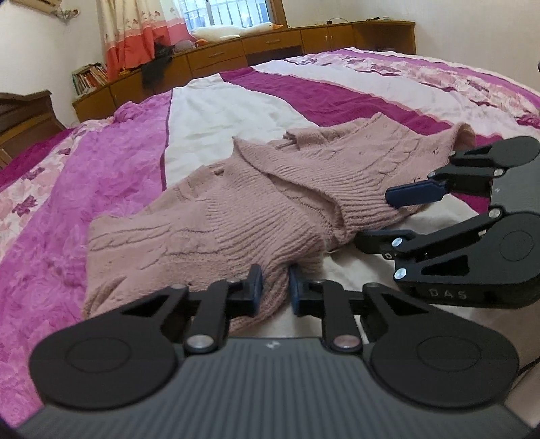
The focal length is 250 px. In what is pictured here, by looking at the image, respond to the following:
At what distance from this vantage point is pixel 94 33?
5.264 feet

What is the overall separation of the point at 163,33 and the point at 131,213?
2410 mm

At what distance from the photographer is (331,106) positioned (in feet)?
1.60

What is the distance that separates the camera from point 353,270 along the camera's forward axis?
16.2 centimetres

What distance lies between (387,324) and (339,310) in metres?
0.02

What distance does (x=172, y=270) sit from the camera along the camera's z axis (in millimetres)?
155

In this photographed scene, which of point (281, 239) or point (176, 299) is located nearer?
point (176, 299)

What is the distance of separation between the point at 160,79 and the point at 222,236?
225.8 cm

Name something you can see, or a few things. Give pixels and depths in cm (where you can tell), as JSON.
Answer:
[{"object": "bedspread", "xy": [111, 162], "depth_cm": 50.5}, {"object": "dusty-pink knit sweater", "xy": [236, 209], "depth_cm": 21.0}, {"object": "window", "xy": [222, 13]}, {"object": "plush goose", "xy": [233, 32], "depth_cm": 202.3}, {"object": "low wooden cabinet run", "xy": [236, 57], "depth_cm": 201.7}]

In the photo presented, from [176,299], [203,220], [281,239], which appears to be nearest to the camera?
[176,299]

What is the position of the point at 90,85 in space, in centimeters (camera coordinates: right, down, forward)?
(-181.1, -121.3, 176.0)

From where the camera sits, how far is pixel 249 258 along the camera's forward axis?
0.544 feet

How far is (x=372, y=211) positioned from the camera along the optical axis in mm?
183

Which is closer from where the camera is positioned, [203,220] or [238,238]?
[238,238]

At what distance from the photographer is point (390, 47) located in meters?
1.89

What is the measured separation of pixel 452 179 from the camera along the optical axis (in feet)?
0.50

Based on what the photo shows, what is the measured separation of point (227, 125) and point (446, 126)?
42.6 centimetres

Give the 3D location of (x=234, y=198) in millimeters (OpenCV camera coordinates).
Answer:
(-37, -10, 232)
